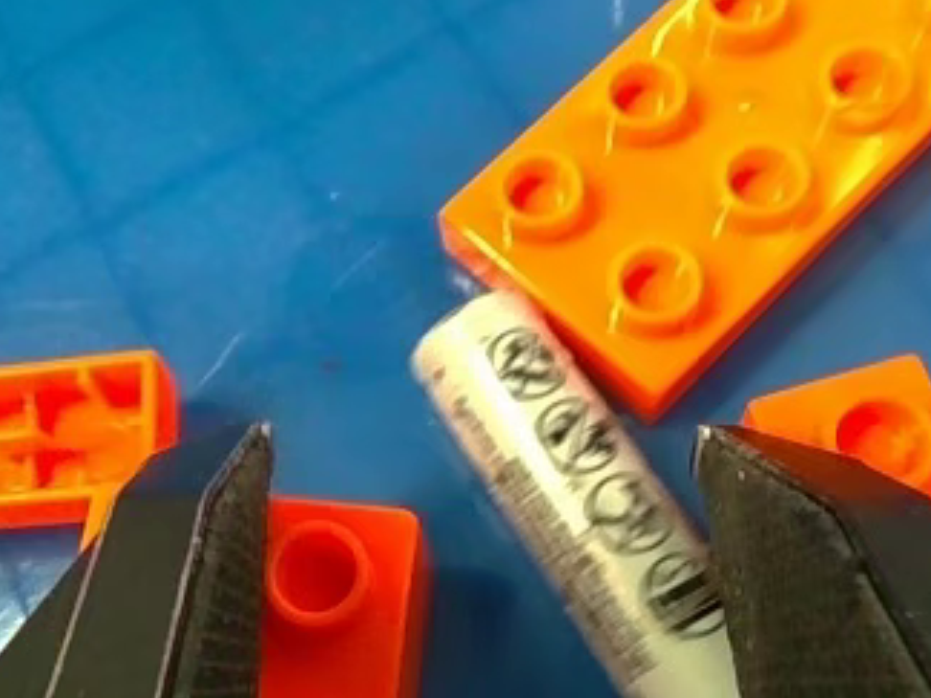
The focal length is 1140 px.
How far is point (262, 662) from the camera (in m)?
0.105
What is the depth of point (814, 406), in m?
0.111
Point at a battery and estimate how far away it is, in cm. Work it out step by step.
Pixel: (613, 544)
Edges: (542, 564), (665, 485)
Size in the image = √((665 − 542)² + (564 − 485)²) = 146 px
Real size ≈ 1.4 cm
Depth = focal length × real size / size in the image = 1140 × 1.4 / 146 = 10.9 cm
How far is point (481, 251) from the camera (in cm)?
12.4
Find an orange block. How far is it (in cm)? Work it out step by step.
Pixel: (691, 176)
Edges: (647, 21), (846, 220)
Size in the image = √((846 − 647)² + (220 − 21)²) = 281 px
Real size ≈ 3.2 cm
Depth = focal length × real size / size in the image = 1140 × 3.2 / 281 = 13.0 cm
